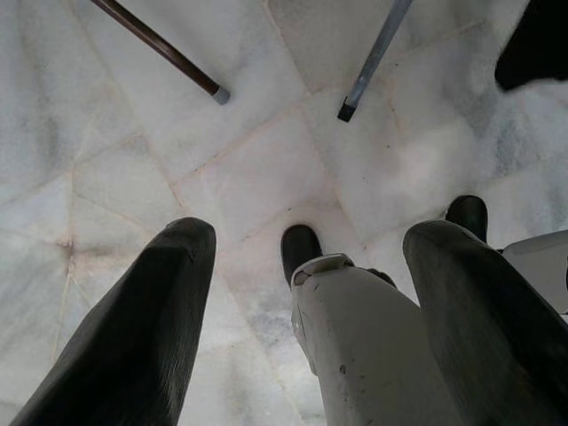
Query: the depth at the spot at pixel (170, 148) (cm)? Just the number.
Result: 62.9
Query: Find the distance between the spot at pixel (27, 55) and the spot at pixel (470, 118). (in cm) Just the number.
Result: 77.1
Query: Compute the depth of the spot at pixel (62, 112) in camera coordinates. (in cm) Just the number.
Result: 62.1
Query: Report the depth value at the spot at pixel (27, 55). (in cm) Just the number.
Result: 61.0
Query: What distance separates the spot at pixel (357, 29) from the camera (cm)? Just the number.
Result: 61.3
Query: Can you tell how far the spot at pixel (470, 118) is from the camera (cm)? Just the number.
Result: 63.4
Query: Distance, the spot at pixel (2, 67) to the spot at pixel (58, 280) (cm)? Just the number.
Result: 38.0
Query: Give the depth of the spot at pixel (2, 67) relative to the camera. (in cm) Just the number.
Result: 61.1
